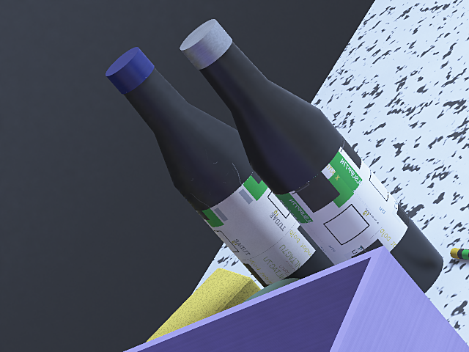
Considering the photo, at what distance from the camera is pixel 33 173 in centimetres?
170.4

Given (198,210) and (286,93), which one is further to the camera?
(198,210)

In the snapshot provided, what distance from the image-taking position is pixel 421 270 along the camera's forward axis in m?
1.157

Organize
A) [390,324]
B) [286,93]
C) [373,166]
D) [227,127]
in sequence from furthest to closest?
[373,166], [227,127], [286,93], [390,324]

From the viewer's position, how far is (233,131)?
1.212m

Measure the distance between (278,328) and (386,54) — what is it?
720mm

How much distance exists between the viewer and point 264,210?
1210 mm

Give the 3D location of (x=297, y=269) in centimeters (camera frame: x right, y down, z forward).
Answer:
(4.5, 6.7, 122.5)

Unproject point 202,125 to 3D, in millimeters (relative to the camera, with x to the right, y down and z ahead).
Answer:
(-22, -35, 1199)

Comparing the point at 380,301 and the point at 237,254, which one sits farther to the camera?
the point at 237,254

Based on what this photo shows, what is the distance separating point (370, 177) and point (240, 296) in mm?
194

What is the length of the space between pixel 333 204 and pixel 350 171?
2.5 centimetres

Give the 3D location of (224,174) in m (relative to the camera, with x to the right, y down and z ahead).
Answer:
(-0.007, -0.001, 1.196)

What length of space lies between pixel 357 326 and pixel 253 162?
35.3 cm

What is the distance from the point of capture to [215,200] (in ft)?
3.948

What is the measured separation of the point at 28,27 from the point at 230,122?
27.7cm

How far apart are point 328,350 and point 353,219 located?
0.867 ft

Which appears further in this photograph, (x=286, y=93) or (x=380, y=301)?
(x=286, y=93)

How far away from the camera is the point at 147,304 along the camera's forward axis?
1758 mm

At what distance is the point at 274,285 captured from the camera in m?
1.208

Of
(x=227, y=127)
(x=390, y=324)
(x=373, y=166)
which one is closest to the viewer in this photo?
(x=390, y=324)

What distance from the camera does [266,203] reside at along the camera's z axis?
1.210 meters

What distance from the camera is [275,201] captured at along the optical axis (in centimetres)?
121.5
